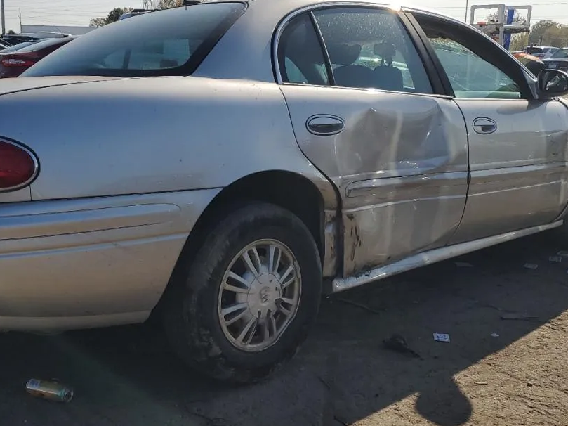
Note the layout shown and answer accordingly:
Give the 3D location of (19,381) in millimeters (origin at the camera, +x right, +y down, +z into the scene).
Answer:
(-1123, 713, 2898)

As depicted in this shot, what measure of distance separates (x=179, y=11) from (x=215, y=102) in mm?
1058

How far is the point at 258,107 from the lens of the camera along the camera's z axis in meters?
2.78

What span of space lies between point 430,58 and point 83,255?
2259 mm

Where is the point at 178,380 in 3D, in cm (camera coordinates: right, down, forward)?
(-45, 72, 298)

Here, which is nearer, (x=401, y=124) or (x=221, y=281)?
(x=221, y=281)

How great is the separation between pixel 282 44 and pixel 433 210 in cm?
118

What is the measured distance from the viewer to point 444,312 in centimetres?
394

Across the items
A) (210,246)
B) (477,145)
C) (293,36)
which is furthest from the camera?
(477,145)

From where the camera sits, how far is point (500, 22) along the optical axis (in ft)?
102

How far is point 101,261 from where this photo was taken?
7.83ft

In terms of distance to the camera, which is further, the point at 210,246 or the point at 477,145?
the point at 477,145

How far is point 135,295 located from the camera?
254cm

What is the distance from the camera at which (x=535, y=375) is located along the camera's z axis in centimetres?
322

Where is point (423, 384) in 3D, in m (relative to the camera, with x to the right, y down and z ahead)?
(0.60, 0.74, 3.09)

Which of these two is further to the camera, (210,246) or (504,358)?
(504,358)

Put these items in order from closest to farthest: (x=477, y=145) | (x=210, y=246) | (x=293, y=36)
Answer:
(x=210, y=246)
(x=293, y=36)
(x=477, y=145)

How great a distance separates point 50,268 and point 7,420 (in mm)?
719

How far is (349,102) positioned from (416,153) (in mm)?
507

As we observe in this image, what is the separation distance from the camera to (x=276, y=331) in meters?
3.00

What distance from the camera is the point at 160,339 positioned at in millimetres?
3363

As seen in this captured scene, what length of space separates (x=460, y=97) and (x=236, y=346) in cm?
194

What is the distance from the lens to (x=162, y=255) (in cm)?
253
